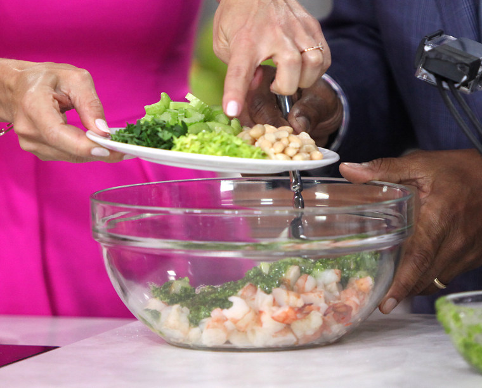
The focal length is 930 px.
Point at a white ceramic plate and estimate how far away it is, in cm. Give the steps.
Position in the image: (212, 160)
Edges: (87, 136), (336, 160)
Span in pixels = √((336 - 87)² + (160 - 136)²) = 250 px
Physical span ≈ 20.5 cm
Distance = focal length · physical span / span in pixels = 930 · 20.5 / 250 = 76.3 cm
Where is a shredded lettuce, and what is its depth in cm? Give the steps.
Position in the image: (217, 145)
Edges: (174, 140), (265, 153)
Span in pixels = √((265 - 174)² + (153 - 140)²) = 92 px
Physical span ≈ 7.8 cm
Distance = focal length · physical span / span in pixels = 930 · 7.8 / 92 = 78.8 cm
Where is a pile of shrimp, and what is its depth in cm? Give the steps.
Position in the image: (273, 313)
Edges: (153, 328), (368, 298)
Span in pixels = √((368 - 153)² + (328 - 298)²) = 217 px
Physical span ≈ 17.5 cm
Distance = focal length · physical span / span in pixels = 930 · 17.5 / 217 = 75.0 cm
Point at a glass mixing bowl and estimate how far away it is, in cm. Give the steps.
Position in the image: (251, 256)
Edges: (104, 258), (401, 253)
Span in pixels = √((401 - 104)² + (258 - 253)²) = 297 px
Physical span ≈ 24.1 cm
Distance = focal length · physical span / span in pixels = 930 · 24.1 / 297 = 75.5 cm
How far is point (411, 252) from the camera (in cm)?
94.5
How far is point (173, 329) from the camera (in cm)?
76.9
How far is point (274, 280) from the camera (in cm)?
75.1
